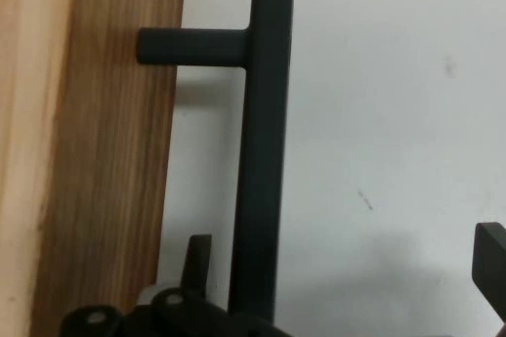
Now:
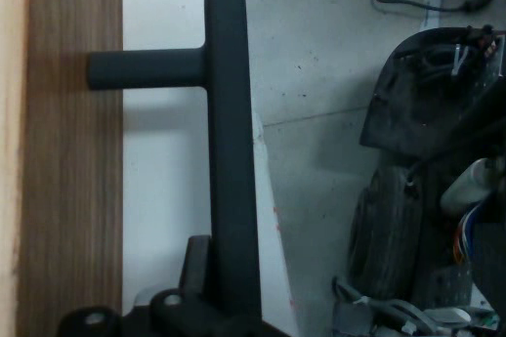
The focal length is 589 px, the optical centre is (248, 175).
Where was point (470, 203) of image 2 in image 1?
out of view
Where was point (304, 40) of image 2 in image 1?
out of view
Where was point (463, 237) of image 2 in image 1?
out of view
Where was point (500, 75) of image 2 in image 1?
out of view
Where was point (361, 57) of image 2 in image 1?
out of view
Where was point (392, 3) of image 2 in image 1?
out of view
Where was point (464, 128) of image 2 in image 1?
out of view
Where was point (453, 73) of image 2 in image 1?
out of view
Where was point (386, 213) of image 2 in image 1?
out of view
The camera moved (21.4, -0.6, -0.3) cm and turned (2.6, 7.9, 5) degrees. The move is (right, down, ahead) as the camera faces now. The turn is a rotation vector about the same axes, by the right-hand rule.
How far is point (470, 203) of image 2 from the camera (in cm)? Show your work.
Match in image 1: out of view, so can't triangulate
Estimated depth ≈ 58.5 cm
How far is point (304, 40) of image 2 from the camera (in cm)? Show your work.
Match in image 1: out of view, so can't triangulate
Estimated depth ≈ 83.9 cm
